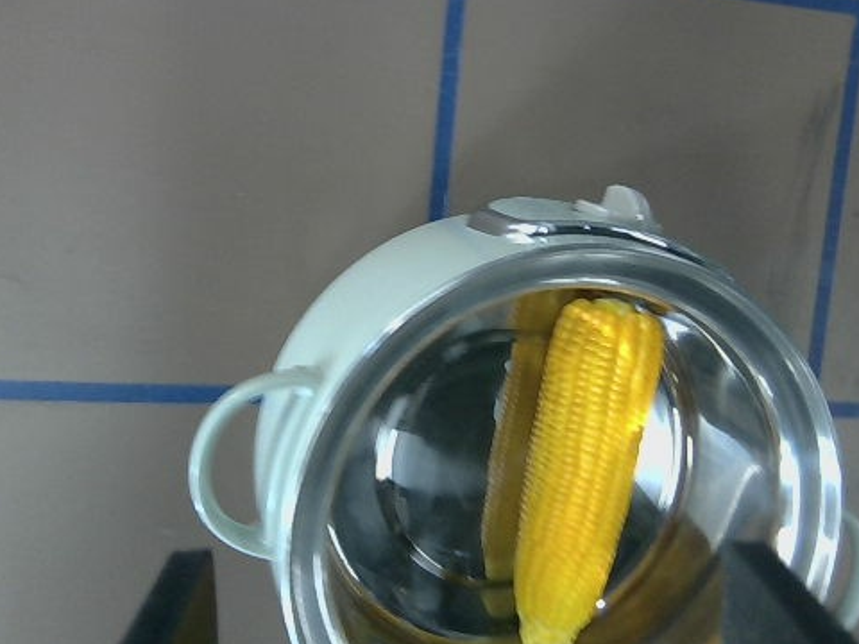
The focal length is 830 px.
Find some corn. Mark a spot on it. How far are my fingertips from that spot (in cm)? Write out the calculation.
Where the fingertips would meet: pixel (460, 564), depth ~ 16.0 cm
Corn: pixel (603, 355), depth ~ 35.7 cm
Forward = object depth - fingertip depth = 35.7 - 16.0 = 19.7 cm
Right of the fingertips ~ 7.6 cm
Down from the fingertips ~ -1.9 cm
Straight-line distance = sqrt(forward**2 + right**2 + down**2) = sqrt(19.7**2 + 7.6**2 + (-1.9)**2) = 21.2 cm
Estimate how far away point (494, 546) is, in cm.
43.7
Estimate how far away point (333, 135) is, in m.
0.443
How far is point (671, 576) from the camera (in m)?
0.425
